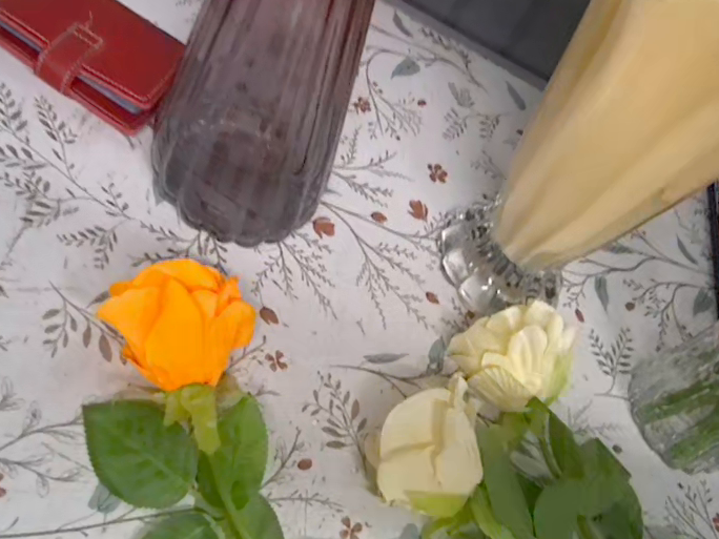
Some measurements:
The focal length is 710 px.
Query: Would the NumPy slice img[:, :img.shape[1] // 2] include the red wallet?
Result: Yes
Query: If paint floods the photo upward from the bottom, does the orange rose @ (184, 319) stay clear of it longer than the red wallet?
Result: No
